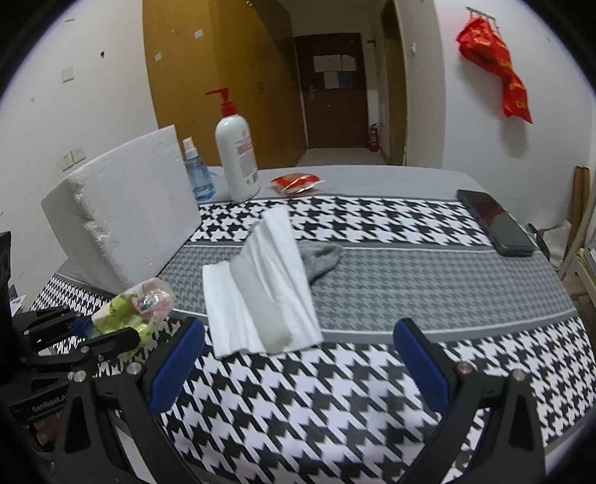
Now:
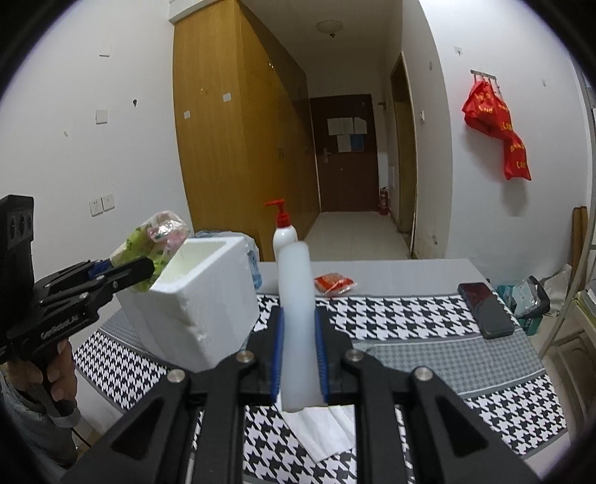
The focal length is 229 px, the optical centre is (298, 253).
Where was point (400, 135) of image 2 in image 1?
[391, 71]
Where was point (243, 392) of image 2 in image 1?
on the gripper
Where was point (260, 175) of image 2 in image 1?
[237, 107]
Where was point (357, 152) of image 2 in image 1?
[345, 89]
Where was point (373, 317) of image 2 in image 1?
[343, 216]
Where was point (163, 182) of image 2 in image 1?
[135, 126]
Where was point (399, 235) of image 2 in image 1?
hidden
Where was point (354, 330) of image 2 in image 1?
[314, 231]
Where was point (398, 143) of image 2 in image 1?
[388, 78]
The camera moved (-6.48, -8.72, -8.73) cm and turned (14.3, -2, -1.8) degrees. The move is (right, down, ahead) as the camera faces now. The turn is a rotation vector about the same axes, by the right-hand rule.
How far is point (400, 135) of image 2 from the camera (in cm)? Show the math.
Match in image 1: (391, 71)
Lens distortion: too large to triangulate
Depth by eye ≈ 224.3 cm
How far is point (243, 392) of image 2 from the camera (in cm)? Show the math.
Match in image 1: it moves with the camera, so can't triangulate
Depth by eye ≈ 6.5 cm
